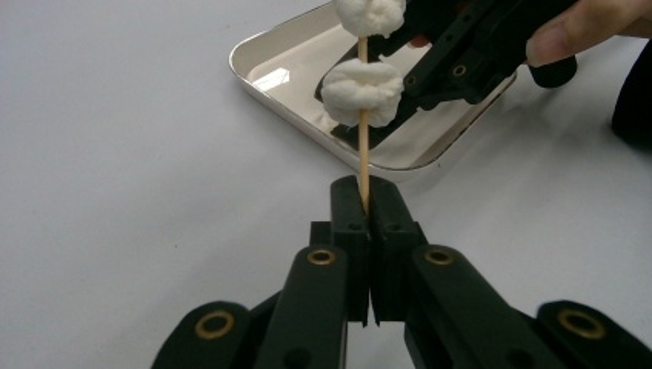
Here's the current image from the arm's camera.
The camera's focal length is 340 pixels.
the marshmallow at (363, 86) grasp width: 2 centimetres
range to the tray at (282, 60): 24 centimetres
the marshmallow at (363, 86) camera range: 10 centimetres
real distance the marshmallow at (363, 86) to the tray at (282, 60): 16 centimetres
